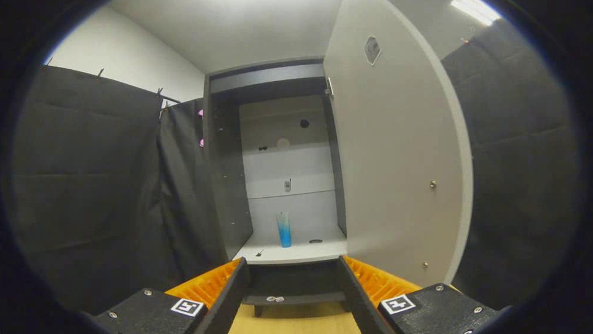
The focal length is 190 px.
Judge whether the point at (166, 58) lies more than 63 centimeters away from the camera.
Yes
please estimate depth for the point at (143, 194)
85 centimeters
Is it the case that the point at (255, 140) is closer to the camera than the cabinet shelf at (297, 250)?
No
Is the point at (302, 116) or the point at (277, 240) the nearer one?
The point at (277, 240)
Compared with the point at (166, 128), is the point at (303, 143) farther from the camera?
No
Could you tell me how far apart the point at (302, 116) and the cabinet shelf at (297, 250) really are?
57 centimeters
